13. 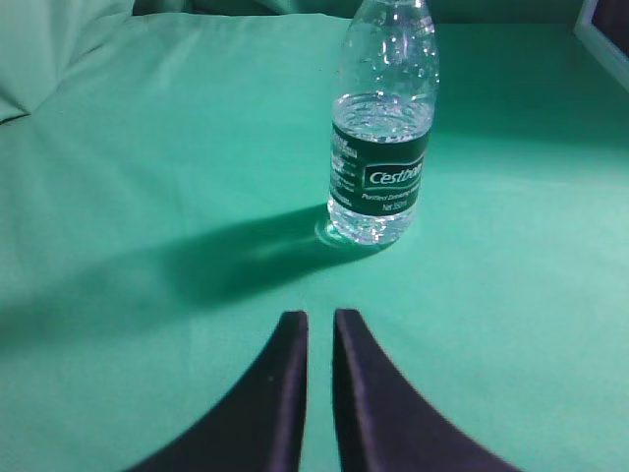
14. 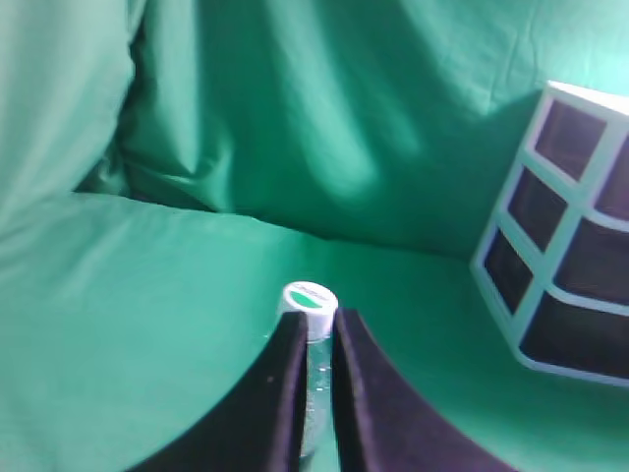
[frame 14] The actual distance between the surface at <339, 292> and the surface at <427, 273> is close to 16.2 centimetres.
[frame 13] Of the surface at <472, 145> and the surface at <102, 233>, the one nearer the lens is the surface at <102, 233>.
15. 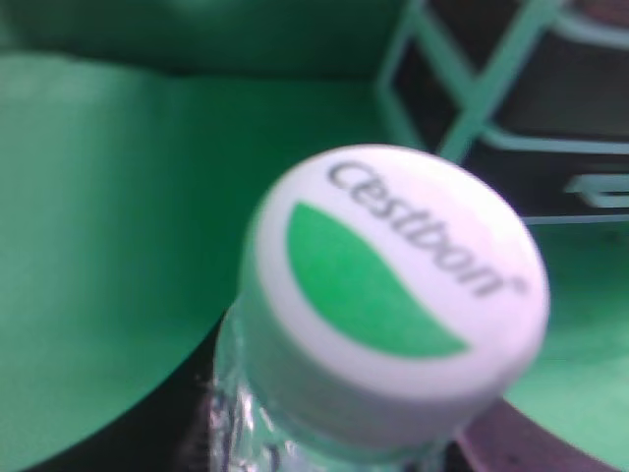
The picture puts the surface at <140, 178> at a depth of 41.3 centimetres.
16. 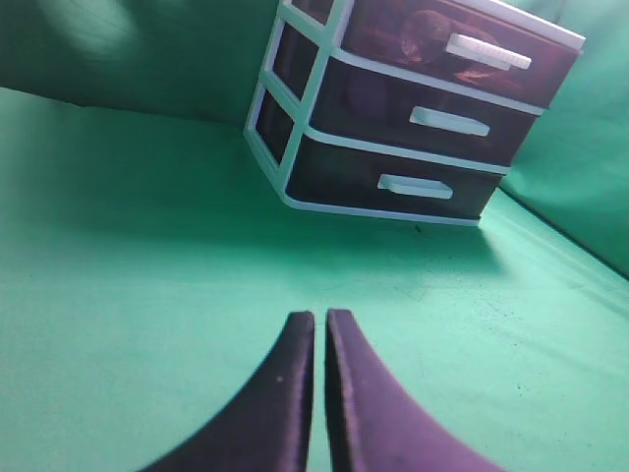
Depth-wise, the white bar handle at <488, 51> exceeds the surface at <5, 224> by 14.8 centimetres.
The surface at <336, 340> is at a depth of 10.0 centimetres.
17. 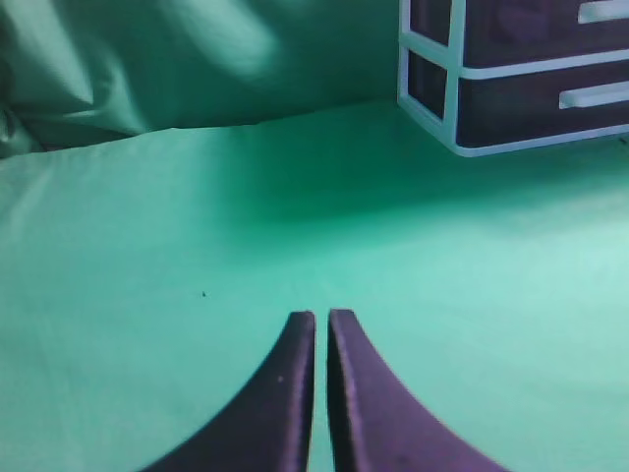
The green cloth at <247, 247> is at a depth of 45.2 centimetres.
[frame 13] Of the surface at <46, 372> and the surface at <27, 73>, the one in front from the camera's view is the surface at <46, 372>.
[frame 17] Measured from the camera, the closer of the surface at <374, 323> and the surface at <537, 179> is the surface at <374, 323>.
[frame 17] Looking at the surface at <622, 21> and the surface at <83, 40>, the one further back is the surface at <83, 40>.
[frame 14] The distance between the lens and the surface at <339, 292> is 61.3 centimetres.
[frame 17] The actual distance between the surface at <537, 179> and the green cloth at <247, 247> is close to 31.8 centimetres.
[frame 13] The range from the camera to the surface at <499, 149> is 42.5 centimetres.
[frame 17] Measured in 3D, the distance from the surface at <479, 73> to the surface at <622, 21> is 16.7 centimetres.
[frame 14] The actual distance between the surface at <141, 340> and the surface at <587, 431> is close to 44.6 centimetres.
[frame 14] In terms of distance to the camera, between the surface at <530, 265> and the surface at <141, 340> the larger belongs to the surface at <530, 265>.
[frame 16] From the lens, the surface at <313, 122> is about 56.3 centimetres away.
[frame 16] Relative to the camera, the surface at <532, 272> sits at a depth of 67.4 centimetres.
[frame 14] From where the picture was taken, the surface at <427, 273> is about 70.5 centimetres away.
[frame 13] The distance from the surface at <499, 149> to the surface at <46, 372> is 37.5 centimetres.
